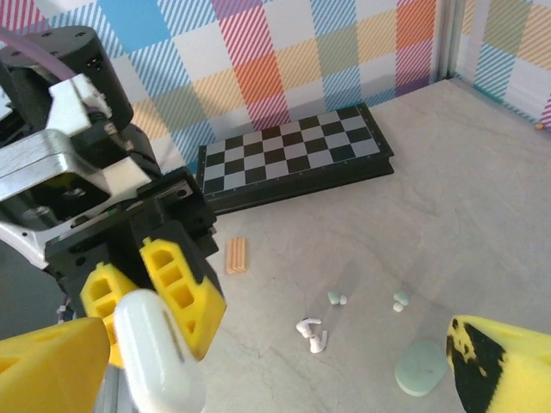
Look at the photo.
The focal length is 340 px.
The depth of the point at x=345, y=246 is 51.2 centimeters.
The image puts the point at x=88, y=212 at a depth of 20.0 centimeters.
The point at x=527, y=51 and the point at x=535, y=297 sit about 43.8 centimeters from each other.
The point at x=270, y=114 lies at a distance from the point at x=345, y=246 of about 38.2 centimeters.
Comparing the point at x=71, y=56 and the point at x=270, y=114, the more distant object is the point at x=270, y=114.
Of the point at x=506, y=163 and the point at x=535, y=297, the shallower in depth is the point at x=535, y=297.
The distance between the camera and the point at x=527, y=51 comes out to 58.0 centimeters.
